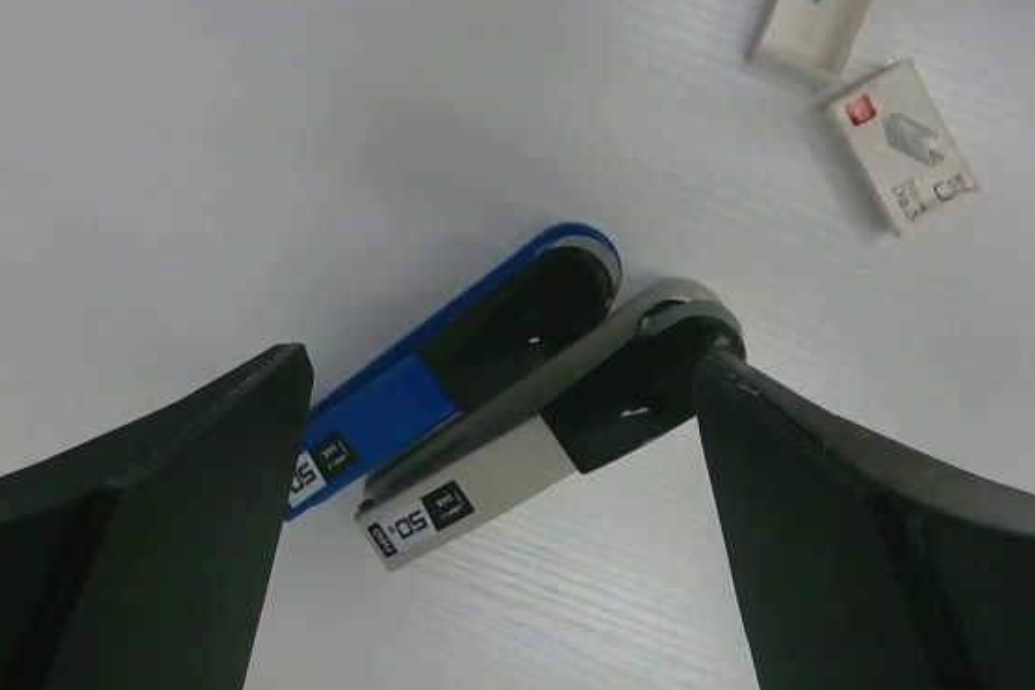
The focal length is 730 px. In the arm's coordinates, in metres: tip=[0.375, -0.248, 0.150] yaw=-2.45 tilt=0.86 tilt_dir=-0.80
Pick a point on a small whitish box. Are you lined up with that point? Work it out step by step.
Small whitish box: at (889, 123)
Going straight down, the gripper lands at: (522, 335)
Error right in the image: about 0.124 m
Error up in the image: about 0.070 m
Image right, in the arm's axes = (cos(yaw), sin(yaw)) = (cos(-2.45), sin(-2.45)) = (-0.770, -0.638)
Image up, in the arm's axes = (-sin(yaw), cos(yaw)) = (0.638, -0.770)
Move = error right * image right + error up * image up = 0.124 * (-0.770, -0.638) + 0.070 * (0.638, -0.770) = (-0.051, -0.133) m
New position = tip + move = (0.375, -0.248) + (-0.051, -0.133) = (0.324, -0.381) m
Length of the move = sqrt((-0.051)^2 + (-0.133)^2) = 0.142 m
Lined up (within 0.02 m)? 0.142 >= 0.02, so no
